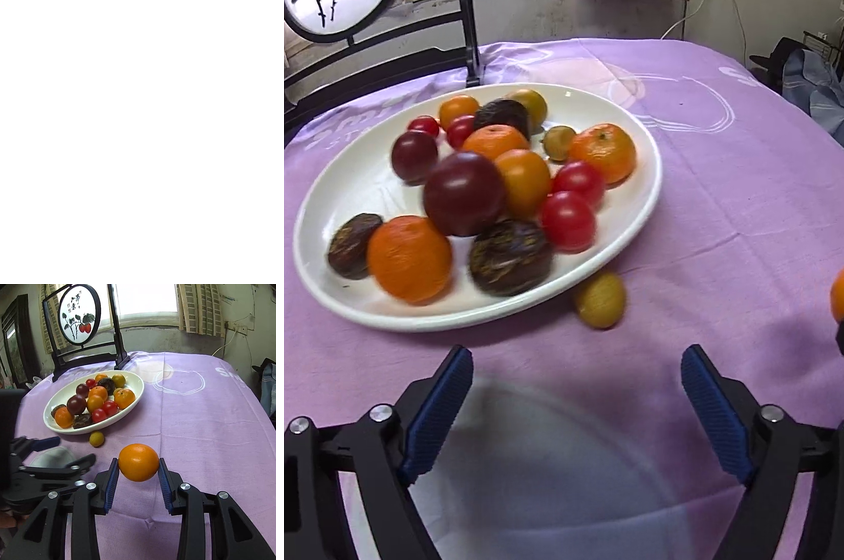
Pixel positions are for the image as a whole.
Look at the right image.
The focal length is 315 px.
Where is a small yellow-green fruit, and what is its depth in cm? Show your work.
Position in the image: (599, 300)
Opposite edges: (574, 300), (627, 300)
Size in the image = 627 - 574 = 53 px
Physical size ≈ 2.4 cm
Distance from the camera = focal length × physical size / size in the image = 315 × 2.4 / 53 = 14.3 cm
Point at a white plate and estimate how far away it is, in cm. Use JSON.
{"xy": [634, 217], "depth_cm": 14.8}
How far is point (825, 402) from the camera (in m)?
0.12
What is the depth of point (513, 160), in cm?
15.8
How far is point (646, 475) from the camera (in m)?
0.11
